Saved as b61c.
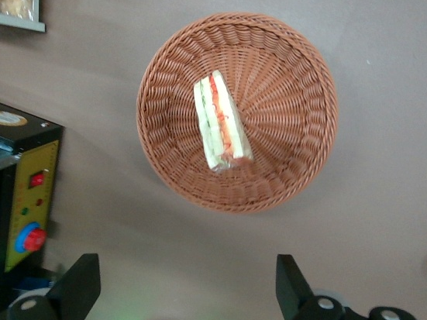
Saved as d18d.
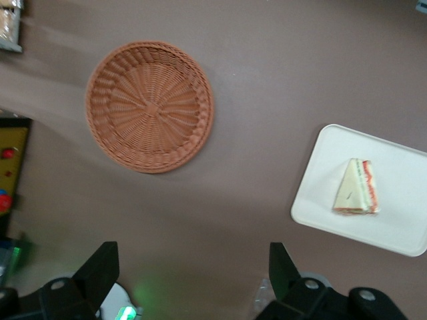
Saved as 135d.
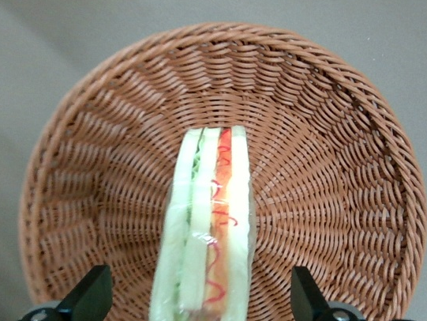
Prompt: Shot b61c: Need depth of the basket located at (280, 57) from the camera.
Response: 440 millimeters

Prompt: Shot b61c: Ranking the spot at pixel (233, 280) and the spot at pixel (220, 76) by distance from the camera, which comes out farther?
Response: The spot at pixel (233, 280)

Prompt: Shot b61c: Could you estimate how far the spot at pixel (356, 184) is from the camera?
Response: 493 millimeters

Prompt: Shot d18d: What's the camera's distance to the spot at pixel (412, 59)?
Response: 608 millimeters

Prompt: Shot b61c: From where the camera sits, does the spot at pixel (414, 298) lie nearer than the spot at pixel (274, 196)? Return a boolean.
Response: False

